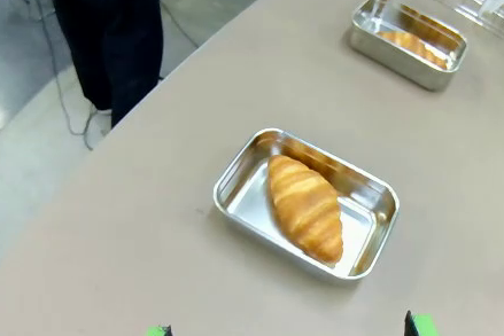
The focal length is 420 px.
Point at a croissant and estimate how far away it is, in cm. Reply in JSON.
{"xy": [305, 203], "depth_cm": 45.0}
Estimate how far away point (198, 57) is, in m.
0.592
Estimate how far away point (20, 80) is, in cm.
168.0
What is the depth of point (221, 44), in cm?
61.1
